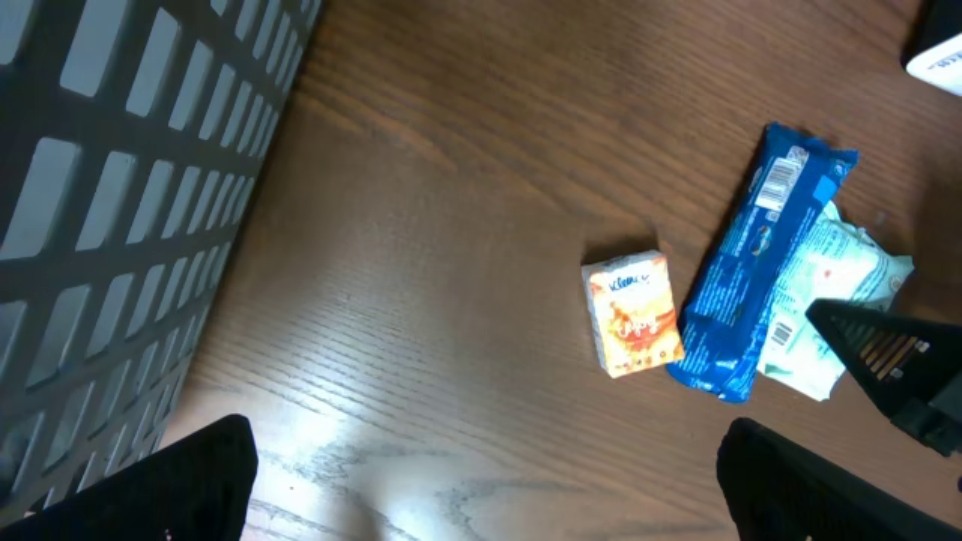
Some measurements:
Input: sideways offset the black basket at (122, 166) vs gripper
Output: 10.0 cm to the left
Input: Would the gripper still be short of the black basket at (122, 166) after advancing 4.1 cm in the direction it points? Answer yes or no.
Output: yes
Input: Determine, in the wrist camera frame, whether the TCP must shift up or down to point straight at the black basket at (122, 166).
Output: up
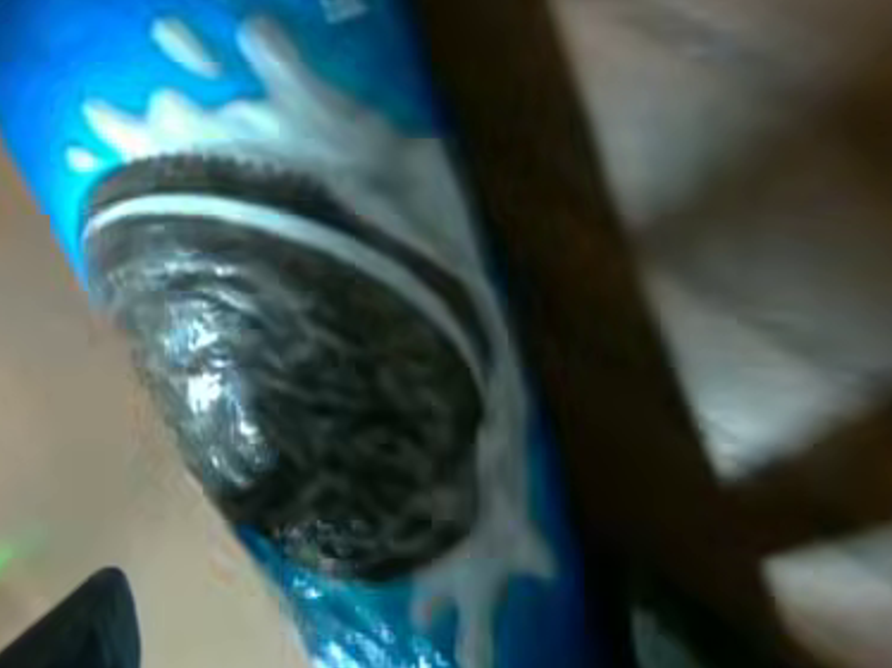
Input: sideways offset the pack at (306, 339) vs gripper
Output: 0.4 cm to the left
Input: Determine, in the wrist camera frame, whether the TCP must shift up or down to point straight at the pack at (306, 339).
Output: up
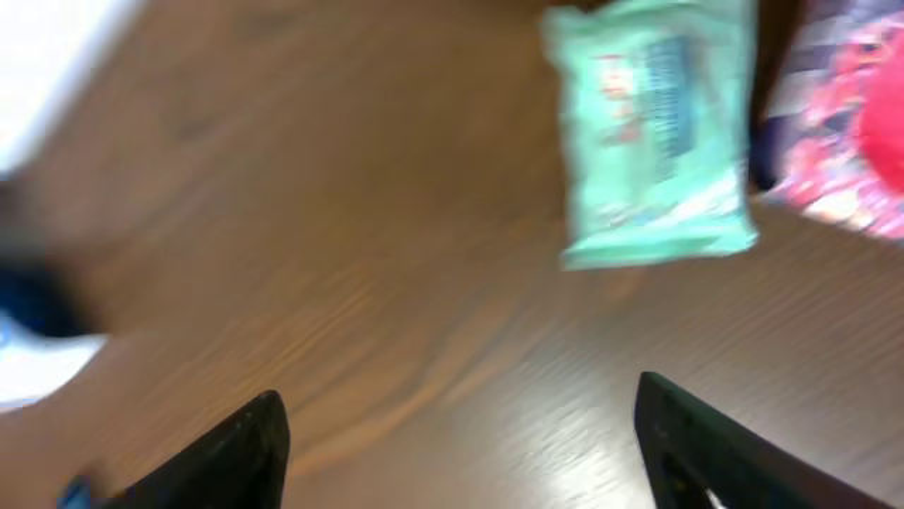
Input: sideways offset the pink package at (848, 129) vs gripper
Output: 13.5 cm to the right
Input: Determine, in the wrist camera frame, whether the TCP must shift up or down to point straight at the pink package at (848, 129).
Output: up
